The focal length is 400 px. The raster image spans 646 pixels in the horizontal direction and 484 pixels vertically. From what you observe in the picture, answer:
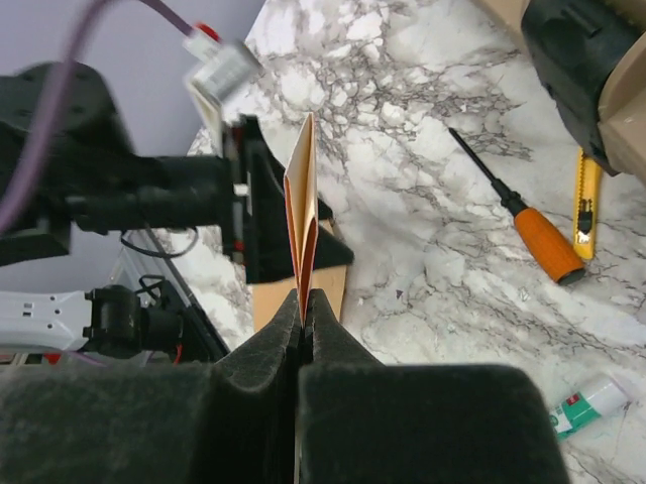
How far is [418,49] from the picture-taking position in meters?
0.447

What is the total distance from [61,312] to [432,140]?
475 millimetres

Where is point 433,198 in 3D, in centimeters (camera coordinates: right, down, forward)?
(10.7, -4.7, 39.4)

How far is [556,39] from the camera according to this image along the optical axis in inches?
6.08

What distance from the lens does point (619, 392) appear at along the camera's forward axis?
0.864 ft

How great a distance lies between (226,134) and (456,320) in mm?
250

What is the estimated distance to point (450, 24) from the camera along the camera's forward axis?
42.6cm

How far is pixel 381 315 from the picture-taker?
0.404 m

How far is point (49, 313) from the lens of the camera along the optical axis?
1.529 feet

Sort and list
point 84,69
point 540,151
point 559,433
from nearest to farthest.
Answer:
point 84,69 → point 559,433 → point 540,151

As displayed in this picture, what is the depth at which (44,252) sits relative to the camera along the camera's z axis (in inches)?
11.06

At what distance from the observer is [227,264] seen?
0.583m

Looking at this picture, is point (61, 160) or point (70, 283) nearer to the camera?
point (61, 160)

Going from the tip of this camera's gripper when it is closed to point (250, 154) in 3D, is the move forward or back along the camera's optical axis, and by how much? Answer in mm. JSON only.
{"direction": "forward", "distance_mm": 104}

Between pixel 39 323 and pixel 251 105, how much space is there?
0.420m

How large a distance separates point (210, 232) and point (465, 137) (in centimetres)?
41.1

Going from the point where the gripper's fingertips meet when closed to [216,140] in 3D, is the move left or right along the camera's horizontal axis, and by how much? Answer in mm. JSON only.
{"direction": "left", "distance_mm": 71}

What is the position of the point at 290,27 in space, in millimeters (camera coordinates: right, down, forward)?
(-56, -339, 612)

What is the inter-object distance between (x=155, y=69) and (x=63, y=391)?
763 millimetres

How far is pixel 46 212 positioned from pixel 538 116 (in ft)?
1.307

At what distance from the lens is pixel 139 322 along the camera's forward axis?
1.799 feet

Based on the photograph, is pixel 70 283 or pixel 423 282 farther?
pixel 70 283

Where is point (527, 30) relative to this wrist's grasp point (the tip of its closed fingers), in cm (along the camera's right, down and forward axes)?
(9.3, -11.2, 2.0)

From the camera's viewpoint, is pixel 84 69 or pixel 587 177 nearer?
pixel 84 69

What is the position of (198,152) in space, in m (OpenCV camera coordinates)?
(-0.228, -0.165, 0.705)

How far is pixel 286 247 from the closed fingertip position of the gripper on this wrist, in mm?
143

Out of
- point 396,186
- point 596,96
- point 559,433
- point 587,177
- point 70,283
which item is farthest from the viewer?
point 70,283
